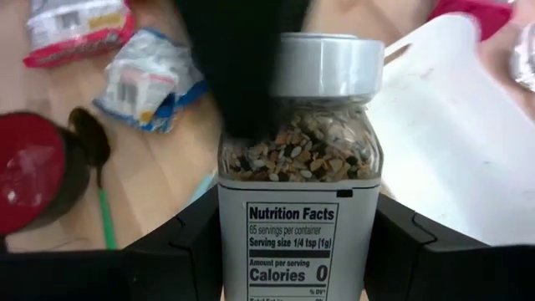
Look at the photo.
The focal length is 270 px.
Query: Would a small leftward step of the gripper, as seen by the wrist camera, shrink its side-to-side gap to the ramen soup packet located at <156, 83>?
(1) no
(2) yes
Result: (2)
Query: Suppose the ramen soup packet located at <156, 83> gets towed away from the spice jar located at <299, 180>. Which side of the ramen soup packet located at <156, 83> is at the front, right or left?
(1) left
(2) right
Result: (1)
Query: Does the white lid miss out on being the less distant of it and the ramen soup packet located at <156, 83> from the lens?
(1) no
(2) yes
Result: (1)
Query: Under the rule 'ignore the white lid unless it is the farther of it and the ramen soup packet located at <156, 83> from the lens', is the white lid ignored?
(1) yes
(2) no
Result: (1)
